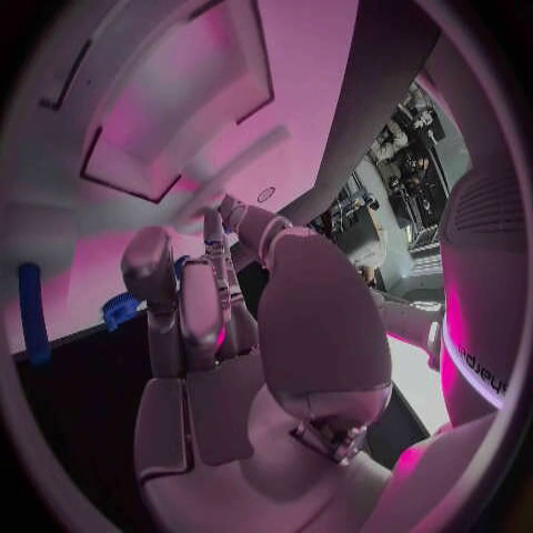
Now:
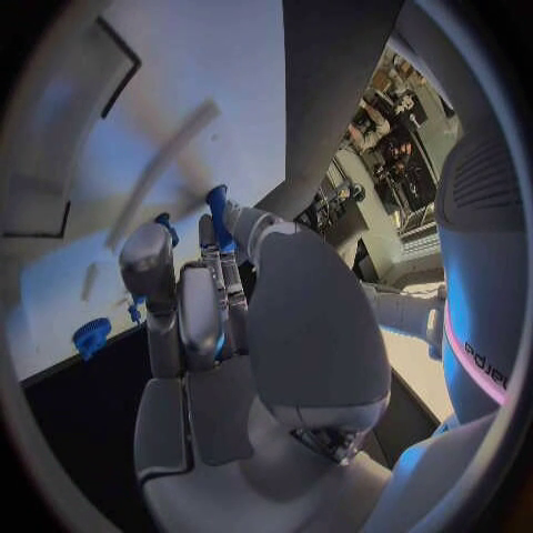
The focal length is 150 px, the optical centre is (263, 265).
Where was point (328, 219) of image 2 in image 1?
[340, 226]
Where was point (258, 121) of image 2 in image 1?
[306, 139]
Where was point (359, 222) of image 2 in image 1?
[370, 232]
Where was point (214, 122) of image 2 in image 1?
[279, 136]
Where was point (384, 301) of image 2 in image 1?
[390, 310]
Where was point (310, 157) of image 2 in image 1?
[335, 168]
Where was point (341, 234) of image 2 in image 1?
[353, 243]
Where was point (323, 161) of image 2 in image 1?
[347, 171]
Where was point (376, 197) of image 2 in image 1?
[390, 209]
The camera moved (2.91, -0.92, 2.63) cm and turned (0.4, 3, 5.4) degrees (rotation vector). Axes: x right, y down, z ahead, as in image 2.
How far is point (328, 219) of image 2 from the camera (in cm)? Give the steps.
Same point in image 1: (340, 226)
Lens distortion: too large to triangulate
Depth by eye: about 138.8 cm
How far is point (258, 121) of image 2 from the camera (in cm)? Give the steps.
Same point in image 1: (306, 139)
Lens distortion: too large to triangulate
Depth by eye: about 9.3 cm
